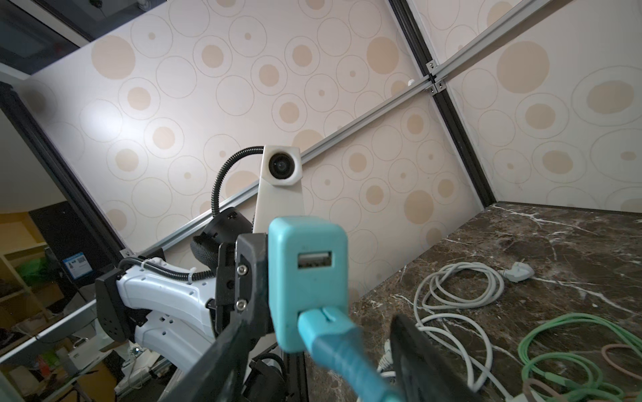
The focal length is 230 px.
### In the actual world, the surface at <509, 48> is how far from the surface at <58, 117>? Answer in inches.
43.7 inches.

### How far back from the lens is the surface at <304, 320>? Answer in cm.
7.4 centimetres.

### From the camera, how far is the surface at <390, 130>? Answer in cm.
71.5 centimetres.

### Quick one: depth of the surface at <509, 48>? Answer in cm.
50.2 centimetres.

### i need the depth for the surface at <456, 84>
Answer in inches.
26.3 inches.

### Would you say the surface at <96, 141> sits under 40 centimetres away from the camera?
No.

